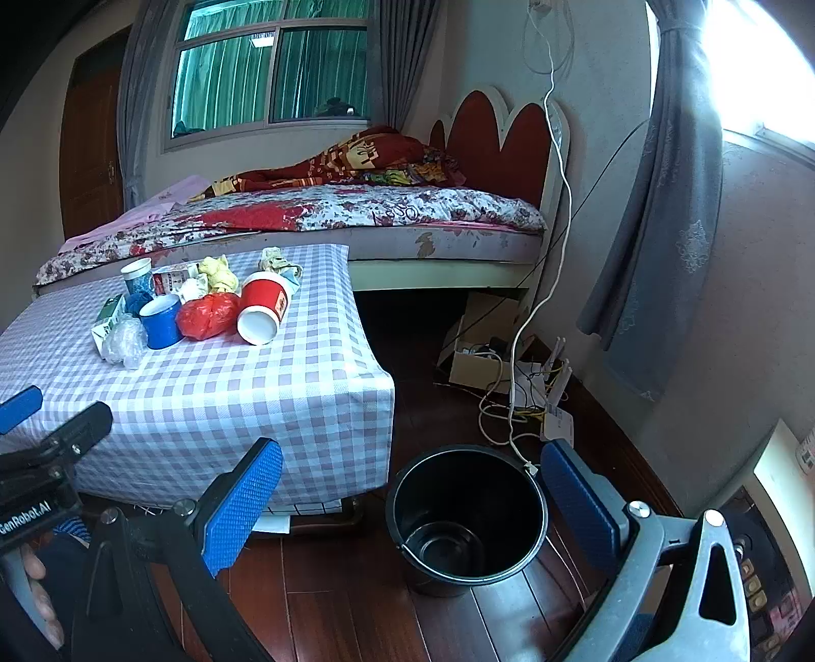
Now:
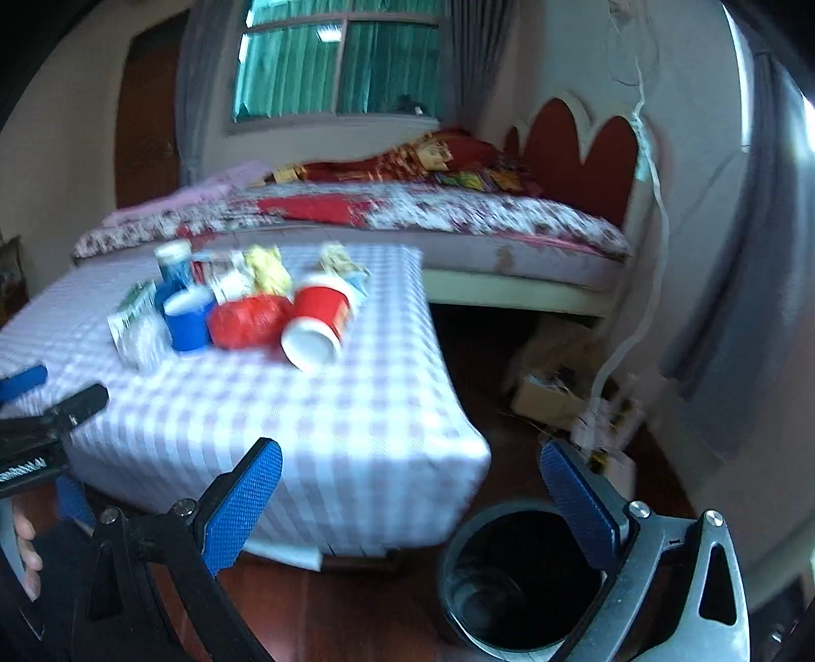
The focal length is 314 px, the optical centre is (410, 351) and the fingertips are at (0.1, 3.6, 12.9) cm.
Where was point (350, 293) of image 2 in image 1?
[285, 284]
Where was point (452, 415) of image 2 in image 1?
[368, 364]
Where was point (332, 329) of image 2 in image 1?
[274, 312]
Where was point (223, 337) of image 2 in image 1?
[191, 328]
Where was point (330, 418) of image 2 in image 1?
[276, 374]
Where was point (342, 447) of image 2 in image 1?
[286, 393]
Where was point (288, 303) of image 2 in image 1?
[237, 298]
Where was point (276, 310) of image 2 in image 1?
[230, 303]
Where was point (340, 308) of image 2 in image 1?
[279, 296]
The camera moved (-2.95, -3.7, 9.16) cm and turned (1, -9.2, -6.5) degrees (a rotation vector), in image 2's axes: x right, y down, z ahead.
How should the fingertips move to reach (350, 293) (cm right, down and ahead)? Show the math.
Same point in image 1: (285, 284)
Lens distortion: too large to triangulate
Depth by eye ≈ 32.5 cm
Right of the camera ≈ -6.4 cm
Down from the camera ≈ -6.2 cm
Offset = (right, down, depth) − fingertips = (-6.4, -6.2, 32.5) − (0.1, 3.6, 12.9) = (-6.5, -9.8, 19.6) cm
Is that point where the fingertips would close? no
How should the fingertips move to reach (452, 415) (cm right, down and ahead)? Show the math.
Same point in image 1: (368, 364)
Lens distortion: small
Without the rotation = (368, 364) rotated by (-1, 9.2, 6.5) degrees = (417, 367)
Disparity in y = 367 − 415 = -48 px
Pixels from centre = 367 − 351 = 16 px
Depth = (focal length × move down − pixels from centre × move ahead) / disparity = (314 × (-3.7) − 16 × 9.16) / (-48) = (-1161.8 − 146.56) / (-48) = -1308.36 / (-48) = 27.3 cm
Right of the camera = (x − centre x) × depth / focal length = (452 − 410) × 27.3 / 314 = 3.7 cm
Down from the camera = (y − centre y) × depth / focal length = (415 − 351) × 27.3 / 314 = 5.6 cm
Offset = (right, down, depth) − fingertips = (3.7, 5.6, 27.3) − (0.1, 3.6, 12.9) = (3.6, 2.0, 14.4) cm
Is that point where the fingertips would close? no
